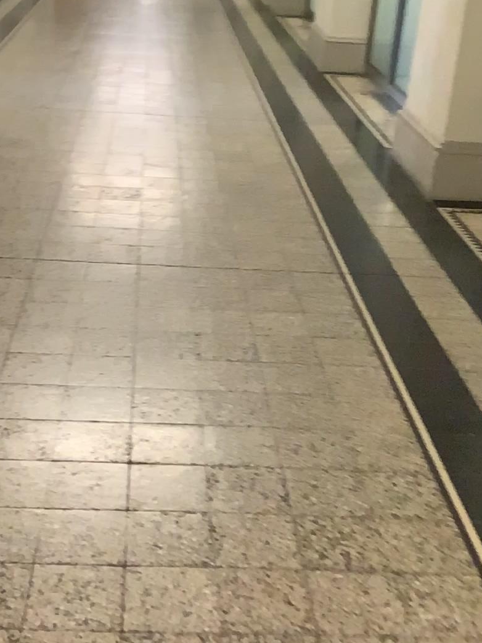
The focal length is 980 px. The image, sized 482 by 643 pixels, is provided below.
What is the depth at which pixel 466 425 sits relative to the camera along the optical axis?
288cm

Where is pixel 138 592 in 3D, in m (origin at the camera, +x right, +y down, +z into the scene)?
(-0.22, 0.58, 2.13)

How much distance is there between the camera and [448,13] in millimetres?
4740

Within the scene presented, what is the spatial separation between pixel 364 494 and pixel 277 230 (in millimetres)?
1936

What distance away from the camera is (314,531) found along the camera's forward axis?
2376mm

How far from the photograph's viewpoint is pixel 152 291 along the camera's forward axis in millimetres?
3580

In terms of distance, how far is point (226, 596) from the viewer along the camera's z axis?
2.14 metres

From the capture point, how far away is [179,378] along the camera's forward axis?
3.00 m

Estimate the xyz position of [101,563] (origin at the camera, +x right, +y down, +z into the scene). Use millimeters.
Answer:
(-311, 537, 2202)

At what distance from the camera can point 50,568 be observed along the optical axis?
2.17 m

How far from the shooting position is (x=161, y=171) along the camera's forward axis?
492 cm

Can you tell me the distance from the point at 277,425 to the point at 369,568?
0.63m

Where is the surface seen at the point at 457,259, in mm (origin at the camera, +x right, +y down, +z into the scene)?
(909, -265, 4161)

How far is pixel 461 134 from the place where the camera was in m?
4.86
